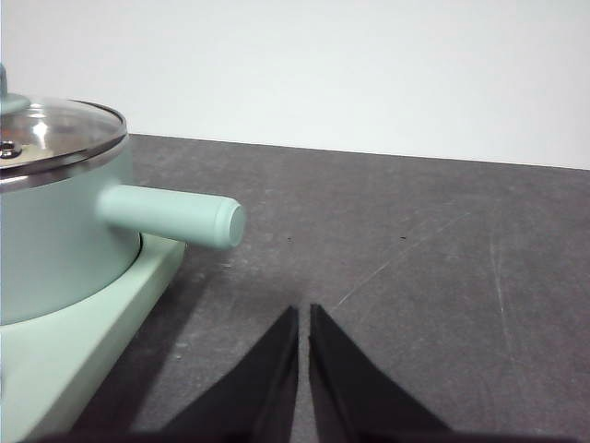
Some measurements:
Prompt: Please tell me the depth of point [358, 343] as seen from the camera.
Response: From where the picture was taken, point [358, 343] is about 12.6 inches away.

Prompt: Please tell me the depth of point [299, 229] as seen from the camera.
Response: From where the picture was taken, point [299, 229] is about 18.8 inches away.

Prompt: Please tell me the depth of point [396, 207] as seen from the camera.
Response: From where the picture was taken, point [396, 207] is about 21.4 inches away.

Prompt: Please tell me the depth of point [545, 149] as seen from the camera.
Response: From where the picture was taken, point [545, 149] is about 27.5 inches away.

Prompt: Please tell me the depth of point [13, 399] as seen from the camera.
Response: From where the picture was taken, point [13, 399] is about 7.7 inches away.

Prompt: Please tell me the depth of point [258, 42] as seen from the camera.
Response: From where the picture was taken, point [258, 42] is about 26.4 inches away.

